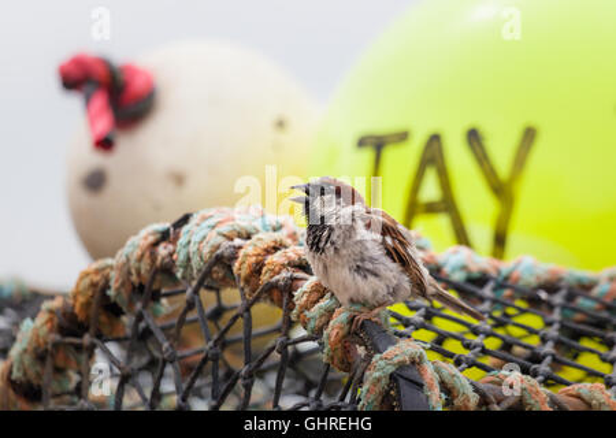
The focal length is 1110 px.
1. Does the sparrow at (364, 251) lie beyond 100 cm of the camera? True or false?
false
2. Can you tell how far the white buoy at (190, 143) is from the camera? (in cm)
around 107.3 cm
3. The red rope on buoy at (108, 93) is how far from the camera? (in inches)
around 41.9 in
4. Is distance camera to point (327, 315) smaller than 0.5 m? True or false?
false
